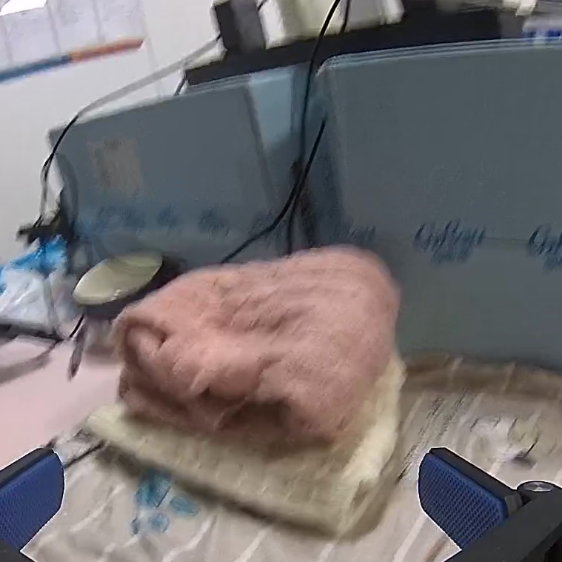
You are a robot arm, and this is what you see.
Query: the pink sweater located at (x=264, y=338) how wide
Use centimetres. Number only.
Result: 20.1
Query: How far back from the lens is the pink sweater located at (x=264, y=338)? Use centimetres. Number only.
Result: 37.7
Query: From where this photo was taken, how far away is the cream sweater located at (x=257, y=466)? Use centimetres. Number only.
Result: 36.1
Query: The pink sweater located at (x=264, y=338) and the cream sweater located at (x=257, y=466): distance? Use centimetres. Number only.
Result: 8.6
